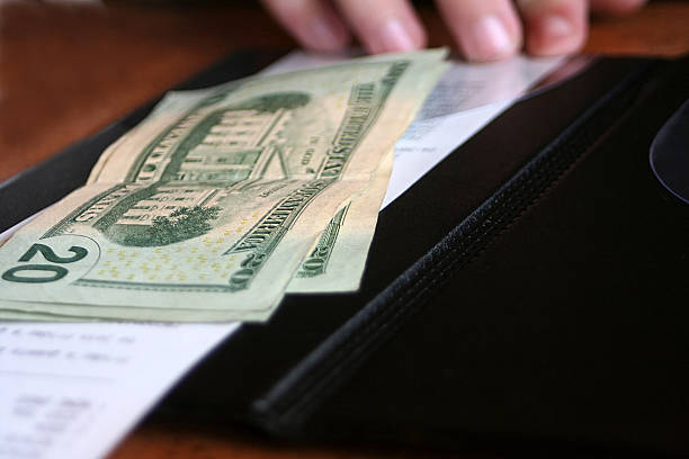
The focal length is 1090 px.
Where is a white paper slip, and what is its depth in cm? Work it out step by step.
Pixel: (444, 107)
Edges: (264, 71), (563, 60)
Size in pixels = sqrt((563 - 264)^2 + (71 - 60)^2) = 299 px
Physical size ≈ 7.6 cm
Distance from the camera = focal length * physical size / size in pixels = 1090 * 7.6 / 299 = 27.7 cm
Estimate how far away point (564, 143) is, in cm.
24.1
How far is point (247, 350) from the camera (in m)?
0.18
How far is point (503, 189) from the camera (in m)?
0.22
